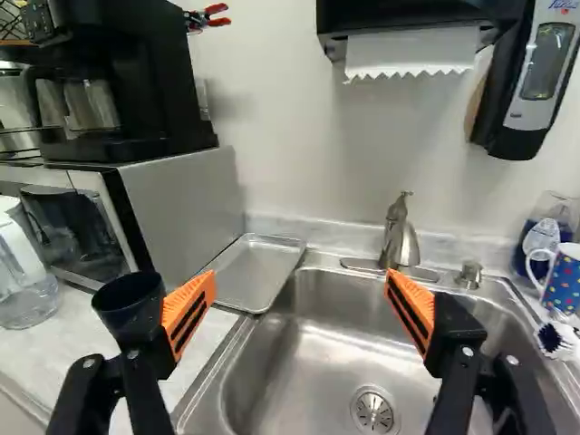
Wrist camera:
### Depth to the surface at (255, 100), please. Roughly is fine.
approx. 64 centimetres

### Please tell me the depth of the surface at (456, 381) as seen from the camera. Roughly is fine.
approx. 9 centimetres

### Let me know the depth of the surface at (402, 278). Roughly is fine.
approx. 16 centimetres

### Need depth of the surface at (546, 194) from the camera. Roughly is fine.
approx. 50 centimetres

